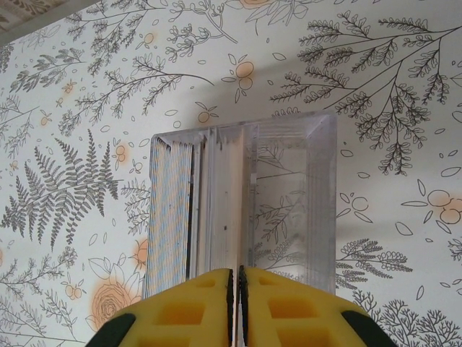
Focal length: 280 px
**Question:** left or right of the gripper, the credit cards near x=172, y=210?
**Answer:** left

**Question:** What is the depth gap between the gripper fingertips and the credit cards near x=172, y=210, along the approach direction only (centimeters)? Just the number.
**Answer:** 5.8

